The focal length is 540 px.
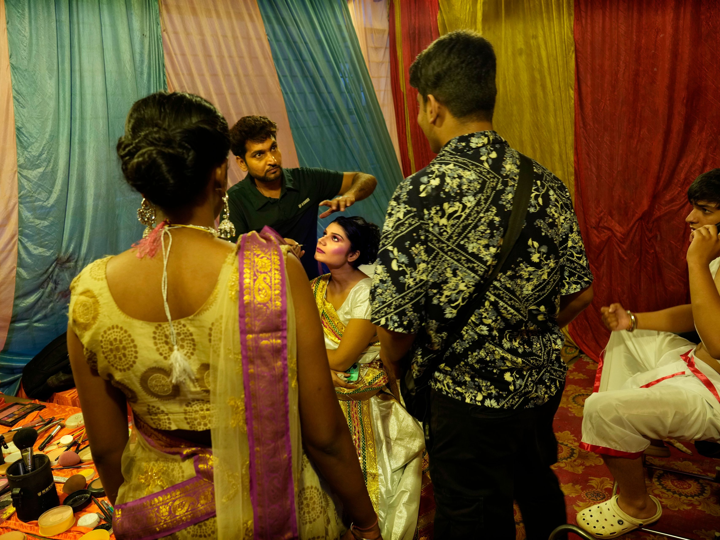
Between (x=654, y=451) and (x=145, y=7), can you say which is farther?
(x=145, y=7)

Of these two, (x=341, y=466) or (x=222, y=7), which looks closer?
(x=341, y=466)

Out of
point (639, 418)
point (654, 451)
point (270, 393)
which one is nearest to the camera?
point (270, 393)

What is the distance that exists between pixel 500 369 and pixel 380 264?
43cm

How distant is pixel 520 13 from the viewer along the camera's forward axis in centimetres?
376

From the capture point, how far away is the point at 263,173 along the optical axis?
2.74m

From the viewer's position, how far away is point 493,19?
388 cm

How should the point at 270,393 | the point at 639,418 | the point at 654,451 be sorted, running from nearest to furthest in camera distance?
1. the point at 270,393
2. the point at 639,418
3. the point at 654,451

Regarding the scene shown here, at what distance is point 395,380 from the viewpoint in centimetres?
231

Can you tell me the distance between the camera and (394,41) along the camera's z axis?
4782 millimetres

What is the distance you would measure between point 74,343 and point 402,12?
439 cm

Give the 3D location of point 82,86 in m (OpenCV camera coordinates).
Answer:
(-1.85, -1.22, 3.56)

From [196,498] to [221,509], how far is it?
58 mm

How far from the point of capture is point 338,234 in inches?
93.4

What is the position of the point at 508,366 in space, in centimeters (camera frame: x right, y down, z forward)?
(39, 26, 143)

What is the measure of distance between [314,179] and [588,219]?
197 centimetres

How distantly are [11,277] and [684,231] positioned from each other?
14.3 feet

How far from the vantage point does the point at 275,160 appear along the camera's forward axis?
276 centimetres

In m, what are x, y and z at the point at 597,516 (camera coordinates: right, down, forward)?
(0.95, 0.98, 2.18)

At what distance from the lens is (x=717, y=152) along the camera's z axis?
3186mm

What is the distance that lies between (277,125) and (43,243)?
190 centimetres

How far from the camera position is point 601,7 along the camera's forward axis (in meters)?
3.41

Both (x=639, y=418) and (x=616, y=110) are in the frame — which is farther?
(x=616, y=110)
